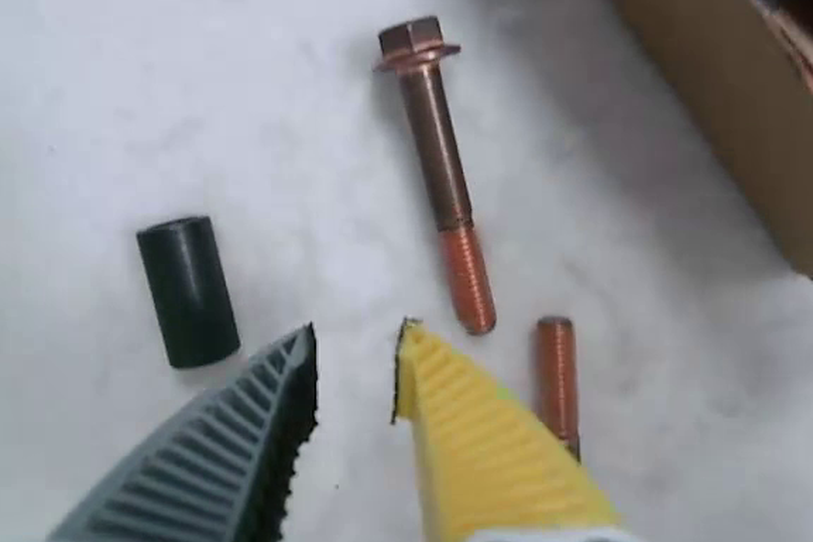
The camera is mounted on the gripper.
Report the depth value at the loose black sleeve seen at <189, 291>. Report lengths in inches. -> 6.0 inches
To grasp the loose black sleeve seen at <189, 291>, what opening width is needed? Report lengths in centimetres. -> 1.8 centimetres
